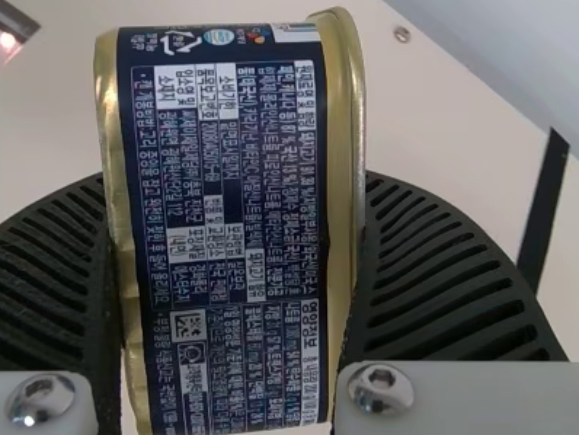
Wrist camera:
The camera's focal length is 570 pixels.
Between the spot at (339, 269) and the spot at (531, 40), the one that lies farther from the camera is the spot at (531, 40).
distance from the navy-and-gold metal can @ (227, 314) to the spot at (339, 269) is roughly 2.2 cm
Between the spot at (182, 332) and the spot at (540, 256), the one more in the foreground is the spot at (182, 332).
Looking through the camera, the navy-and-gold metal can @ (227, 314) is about 10.6 cm away.
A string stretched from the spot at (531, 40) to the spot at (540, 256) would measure 18.2 cm.
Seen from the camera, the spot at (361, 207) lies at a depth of 10.5 cm.
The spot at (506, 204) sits 43.7 cm from the camera.
